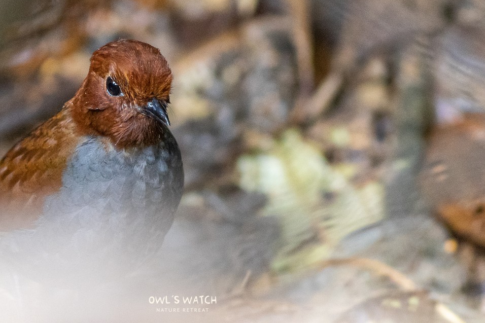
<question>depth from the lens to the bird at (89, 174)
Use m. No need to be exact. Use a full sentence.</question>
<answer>In camera coordinates, the bird at (89, 174) has a depth of 0.26 m.</answer>
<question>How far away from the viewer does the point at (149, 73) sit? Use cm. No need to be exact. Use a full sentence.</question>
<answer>The point at (149, 73) is at a depth of 25 cm.</answer>
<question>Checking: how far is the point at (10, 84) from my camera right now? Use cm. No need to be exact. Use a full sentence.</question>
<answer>The distance between the lens and the point at (10, 84) is 29 cm.</answer>
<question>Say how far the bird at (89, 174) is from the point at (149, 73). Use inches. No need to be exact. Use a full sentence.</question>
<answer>The vector from the bird at (89, 174) to the point at (149, 73) has a length of 2 in.</answer>
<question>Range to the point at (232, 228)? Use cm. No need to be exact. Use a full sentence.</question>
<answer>From the viewpoint of this photo, the point at (232, 228) is 31 cm away.</answer>
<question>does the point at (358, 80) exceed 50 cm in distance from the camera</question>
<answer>no</answer>
